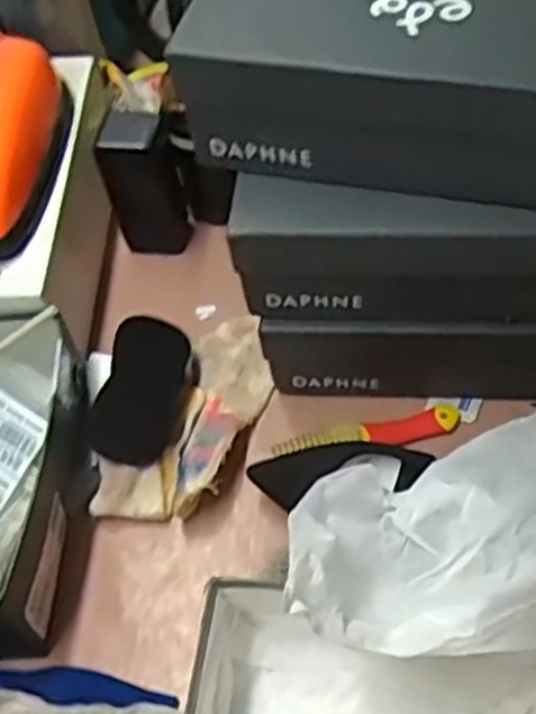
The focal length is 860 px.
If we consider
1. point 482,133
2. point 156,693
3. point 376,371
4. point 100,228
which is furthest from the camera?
point 100,228

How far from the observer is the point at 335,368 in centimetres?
70.8

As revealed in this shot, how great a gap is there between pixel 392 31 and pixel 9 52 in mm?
356

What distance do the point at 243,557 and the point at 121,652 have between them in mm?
114

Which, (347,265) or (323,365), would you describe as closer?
(347,265)

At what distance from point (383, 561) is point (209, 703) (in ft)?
0.497

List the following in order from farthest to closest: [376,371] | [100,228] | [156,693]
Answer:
[100,228] → [376,371] → [156,693]

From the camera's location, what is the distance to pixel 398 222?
1.945ft

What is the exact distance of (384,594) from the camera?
52.8 cm

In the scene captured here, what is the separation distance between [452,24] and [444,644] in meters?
0.381

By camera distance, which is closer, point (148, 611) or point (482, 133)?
point (482, 133)

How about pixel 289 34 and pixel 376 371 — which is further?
pixel 376 371

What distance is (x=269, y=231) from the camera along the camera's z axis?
60.6cm

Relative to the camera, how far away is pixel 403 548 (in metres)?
0.540

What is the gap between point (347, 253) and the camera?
0.610 meters

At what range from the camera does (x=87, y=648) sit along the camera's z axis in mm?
635

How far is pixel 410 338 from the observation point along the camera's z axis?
0.671 meters

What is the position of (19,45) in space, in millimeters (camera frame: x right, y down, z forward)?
(-202, -254, 775)

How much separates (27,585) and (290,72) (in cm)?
38.4

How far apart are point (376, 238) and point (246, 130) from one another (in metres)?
0.113

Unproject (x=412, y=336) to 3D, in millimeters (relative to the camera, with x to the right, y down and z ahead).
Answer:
(114, -14, 668)

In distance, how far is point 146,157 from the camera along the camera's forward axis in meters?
0.768

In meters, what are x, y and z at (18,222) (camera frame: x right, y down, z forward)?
(-0.194, -0.102, 0.719)
